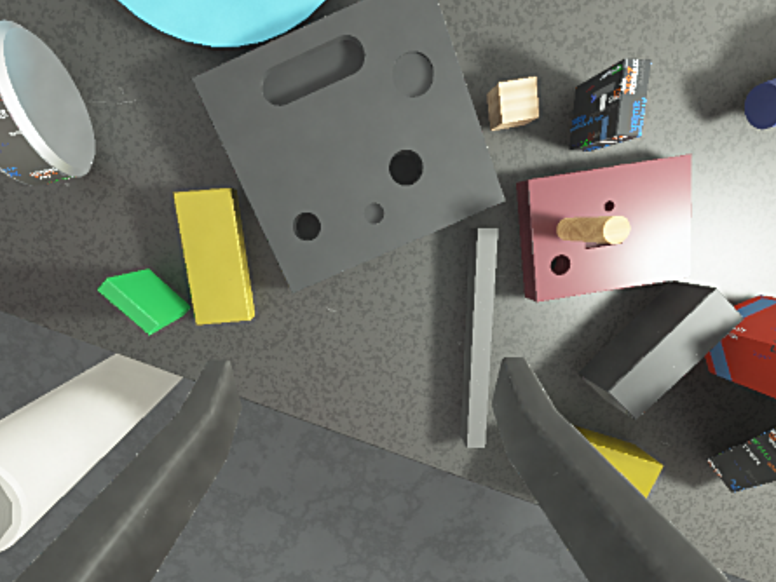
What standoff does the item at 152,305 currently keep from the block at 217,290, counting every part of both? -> around 0.8 cm
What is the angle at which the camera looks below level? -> around 80 degrees
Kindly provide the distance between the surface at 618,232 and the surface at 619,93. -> around 8.6 cm
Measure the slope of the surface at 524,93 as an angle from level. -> around 0 degrees
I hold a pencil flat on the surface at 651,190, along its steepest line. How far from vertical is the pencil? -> around 90 degrees
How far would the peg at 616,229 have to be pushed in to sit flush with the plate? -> around 5.9 cm
